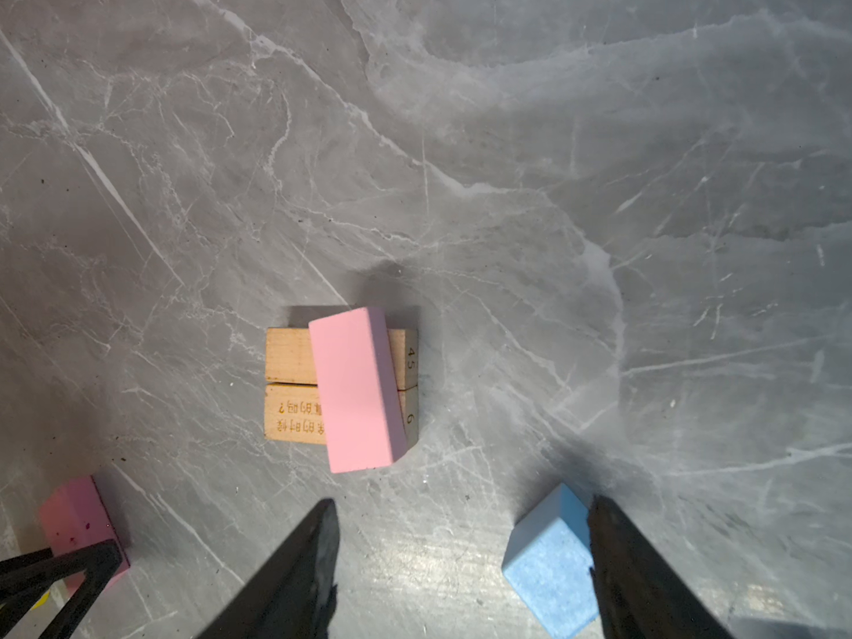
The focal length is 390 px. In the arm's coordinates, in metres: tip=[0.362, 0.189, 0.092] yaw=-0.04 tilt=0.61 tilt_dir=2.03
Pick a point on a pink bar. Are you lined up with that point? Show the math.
Pink bar: at (357, 389)
Going straight down, the gripper lands at: (517, 432)
Offset right in the image ≈ -0.061 m
Offset up in the image ≈ 0.019 m
Image right, in the arm's axes = (cos(yaw), sin(yaw)) = (cos(-0.04), sin(-0.04)) = (0.999, -0.040)
Image up, in the arm's axes = (-sin(yaw), cos(yaw)) = (0.040, 0.999)
Move = offset right * image right + offset up * image up = -0.061 * (0.999, -0.040) + 0.019 * (0.040, 0.999) = (-0.060, 0.021) m
New position = tip + move = (0.362, 0.189) + (-0.060, 0.021) = (0.302, 0.210) m
Length of the move = sqrt((-0.060)^2 + 0.021^2) = 0.064 m
Lined up (within 0.02 m)? 0.064 >= 0.02, so no
